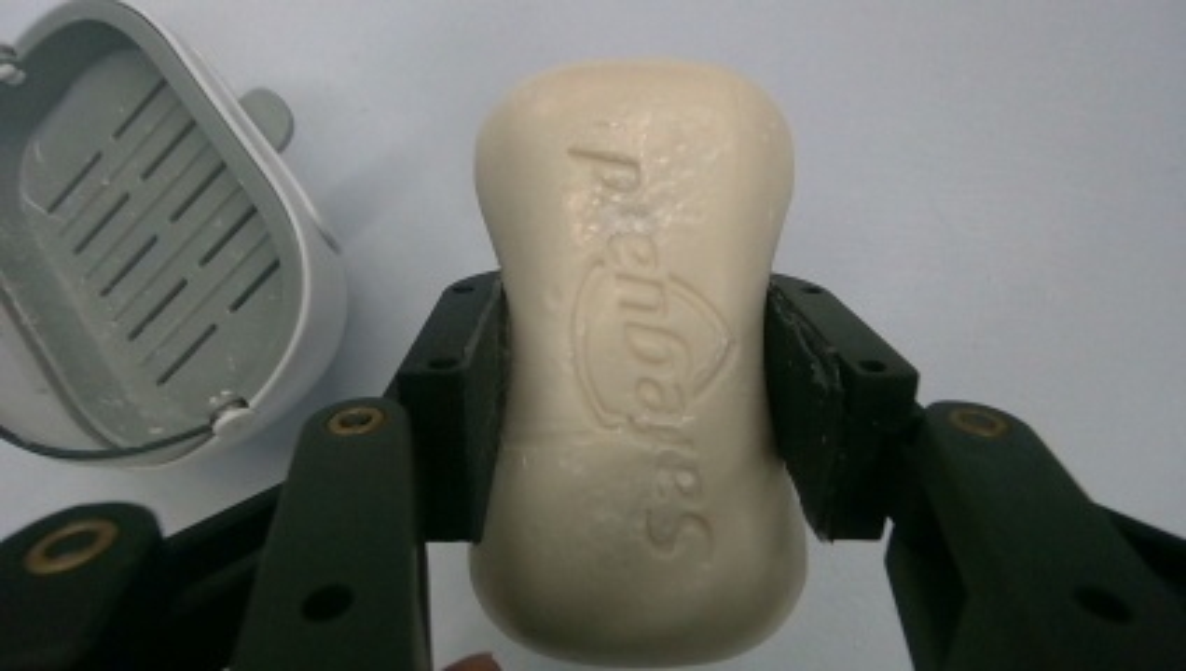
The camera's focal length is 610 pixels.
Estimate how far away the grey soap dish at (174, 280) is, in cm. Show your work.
True size: about 10.8 cm
Edges: (173, 40), (173, 457)
Apparent size = 457 - 40 = 417 px
Distance from the camera = focal length * true size / apparent size = 610 * 10.8 / 417 = 15.8 cm
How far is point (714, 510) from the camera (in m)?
0.086
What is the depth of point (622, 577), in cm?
8.4
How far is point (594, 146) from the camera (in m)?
0.090
